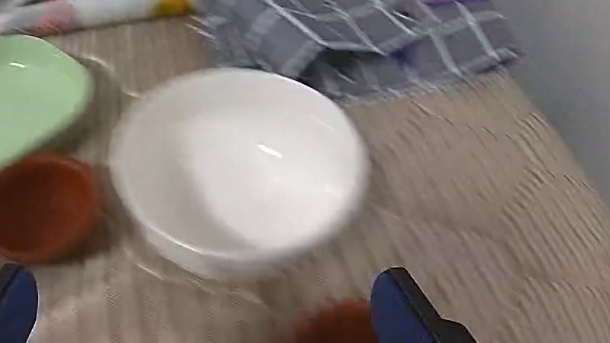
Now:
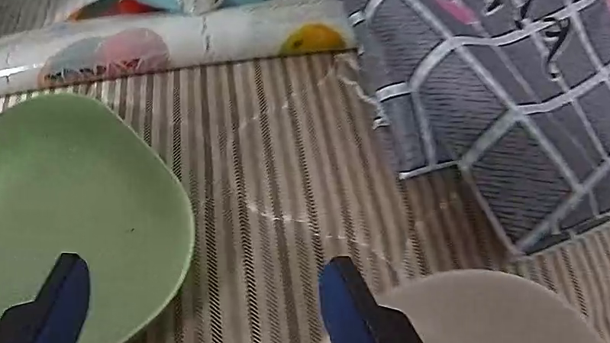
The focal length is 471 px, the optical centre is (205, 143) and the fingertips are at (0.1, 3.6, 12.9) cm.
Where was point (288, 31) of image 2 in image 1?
[156, 0]
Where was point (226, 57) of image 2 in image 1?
[117, 19]
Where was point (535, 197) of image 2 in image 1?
[313, 70]
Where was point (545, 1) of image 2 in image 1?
out of view
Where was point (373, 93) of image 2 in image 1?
[208, 29]
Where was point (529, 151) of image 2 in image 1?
[305, 44]
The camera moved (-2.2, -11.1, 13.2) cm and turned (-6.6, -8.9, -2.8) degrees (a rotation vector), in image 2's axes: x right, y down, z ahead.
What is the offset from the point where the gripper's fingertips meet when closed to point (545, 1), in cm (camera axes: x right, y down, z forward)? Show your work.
Match in image 1: out of view, so can't triangulate
Depth by eye ≈ 20.8 cm
Right of the camera ≈ 19.4 cm
Down from the camera ≈ -8.1 cm
Offset = (right, down, depth) - fingertips = (19.4, -8.1, 20.8) - (0.1, 3.6, 12.9) = (19.3, -11.7, 7.9) cm
Between the fingers? no
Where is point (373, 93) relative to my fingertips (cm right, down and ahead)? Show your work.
Match in image 1: (208, 29)
Lens distortion: small
With the camera's turn undone = (208, 29) rotated by (6.6, 8.9, 2.8) degrees = (291, -30)
Disparity in y = -30 - 93 = -123 px
Pixels from centre = -30 - 143 = -173 px
Depth = (focal length * move down - pixels from centre * move ahead) / disparity = (471 * (-11.1) - (-173) * 13.2) / (-123) = (-5228.1 - (-2283.6)) / (-123) = -2944.5 / (-123) = 23.9 cm
Right of the camera ≈ 9.0 cm
Down from the camera ≈ -2.7 cm
Offset = (right, down, depth) - fingertips = (9.0, -2.7, 23.9) - (0.1, 3.6, 12.9) = (8.9, -6.3, 11.0) cm
Between the fingers? no
